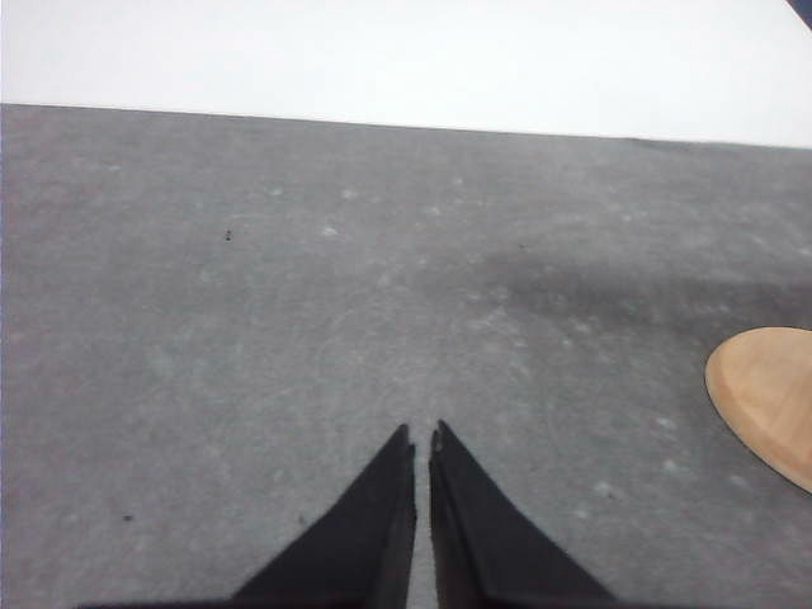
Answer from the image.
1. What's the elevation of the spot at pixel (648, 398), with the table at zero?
Around 0 centimeters.
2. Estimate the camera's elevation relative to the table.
Around 23 centimeters.
